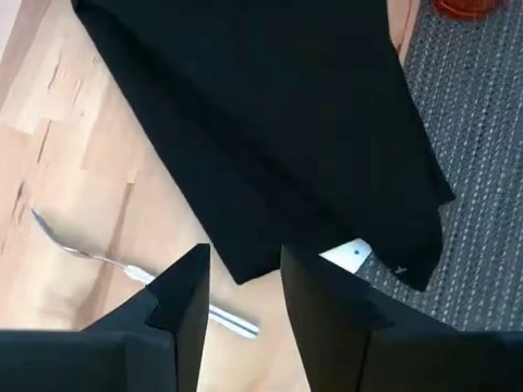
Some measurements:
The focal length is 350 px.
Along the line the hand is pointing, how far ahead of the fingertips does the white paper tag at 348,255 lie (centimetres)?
Roughly 12.3 centimetres ahead of the tips.

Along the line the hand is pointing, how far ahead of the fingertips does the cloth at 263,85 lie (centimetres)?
Roughly 17.4 centimetres ahead of the tips.

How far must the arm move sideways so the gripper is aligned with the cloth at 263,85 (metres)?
Roughly 0.023 metres to the right for the cloth at 263,85.

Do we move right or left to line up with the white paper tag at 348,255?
My answer: right.

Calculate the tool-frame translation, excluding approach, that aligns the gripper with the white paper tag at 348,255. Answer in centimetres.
Aligning the claw with the white paper tag at 348,255 in the gripper frame takes 8.2 centimetres to the right and 6.6 centimetres down.

